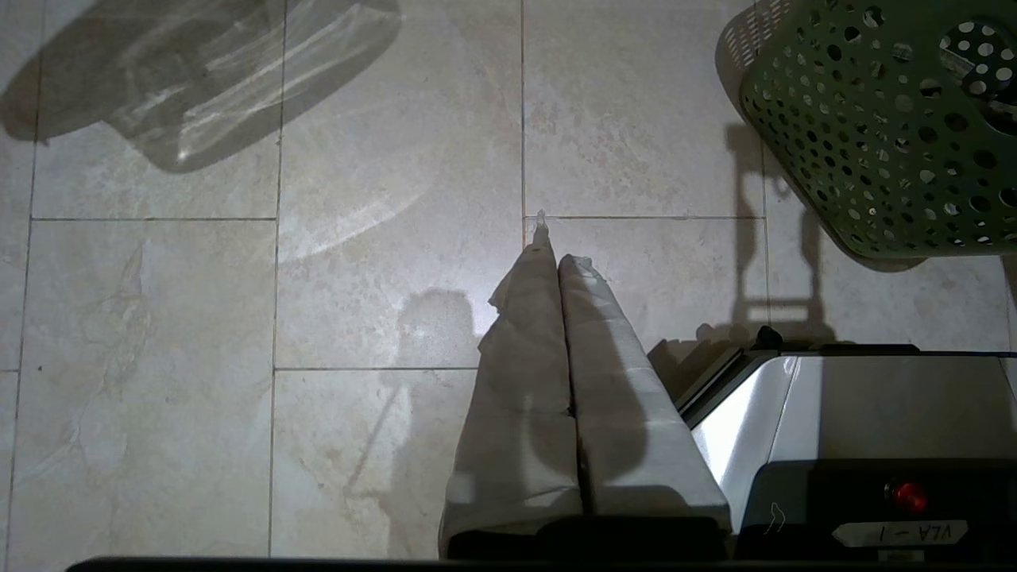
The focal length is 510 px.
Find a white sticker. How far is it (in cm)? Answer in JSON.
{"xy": [916, 533], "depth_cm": 43.2}
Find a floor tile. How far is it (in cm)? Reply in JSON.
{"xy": [146, 406], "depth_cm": 67.2}
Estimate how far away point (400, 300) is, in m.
0.69
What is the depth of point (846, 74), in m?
0.46
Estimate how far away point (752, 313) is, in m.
0.69
